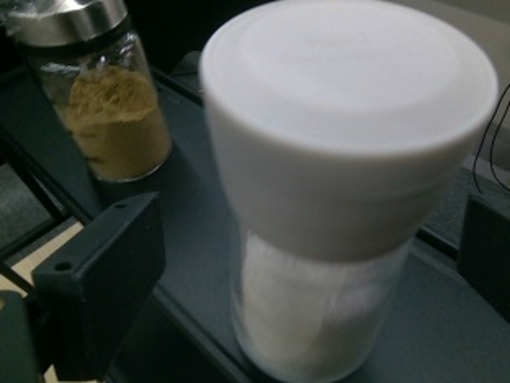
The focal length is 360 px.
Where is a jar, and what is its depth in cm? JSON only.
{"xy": [71, 30], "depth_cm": 21.3}
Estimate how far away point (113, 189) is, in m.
0.275
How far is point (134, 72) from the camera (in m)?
0.251
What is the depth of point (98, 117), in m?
0.245
